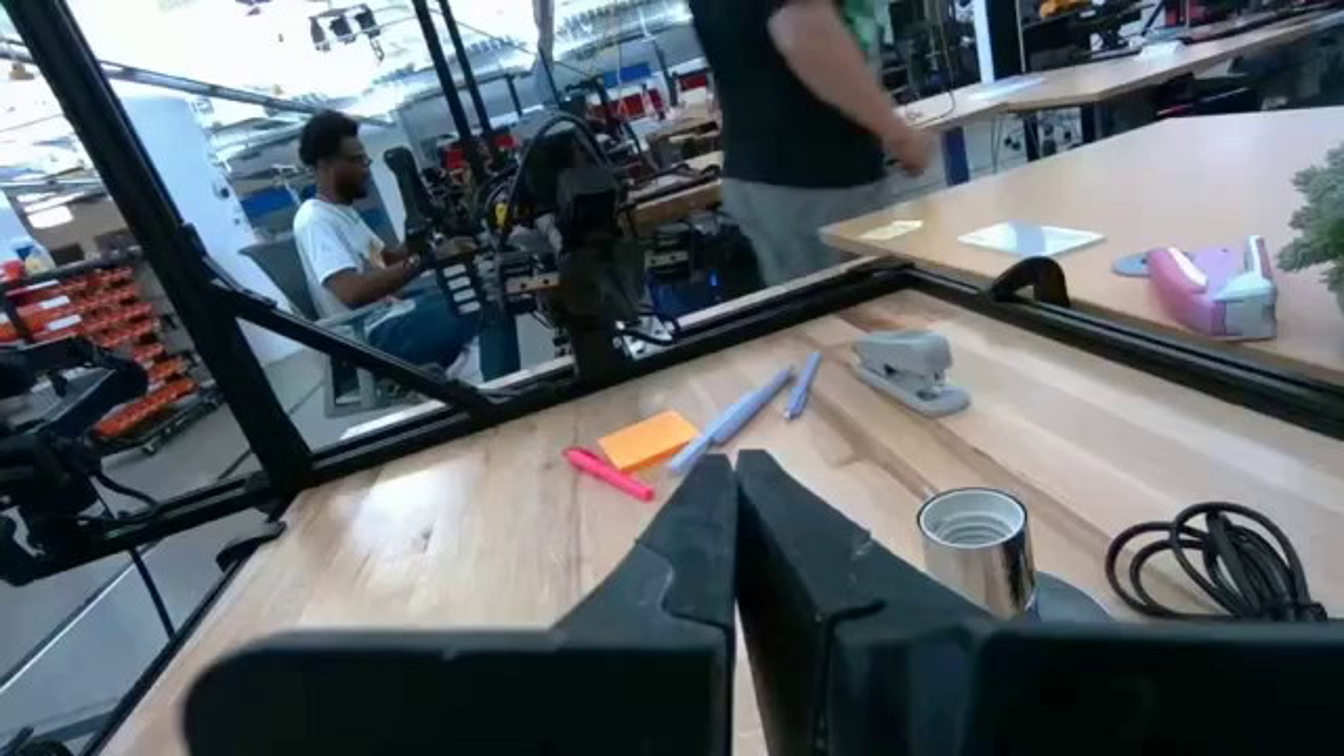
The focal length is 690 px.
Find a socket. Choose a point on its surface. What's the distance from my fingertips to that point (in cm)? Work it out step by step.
Where the fingertips would meet: pixel (732, 491), depth ≈ 10.9 cm
Socket: pixel (973, 540), depth ≈ 26.3 cm
Forward = object depth − fingertip depth = 26.3 − 10.9 = 15.4 cm
Right of the fingertips ≈ 10.8 cm
Down from the fingertips ≈ 4.5 cm
Total distance = √(forward² + right² + down²) = √(15.4² + 10.8² + 4.5²) = 19.3 cm
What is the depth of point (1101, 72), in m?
2.434
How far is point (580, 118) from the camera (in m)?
0.613
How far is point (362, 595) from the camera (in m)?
0.485
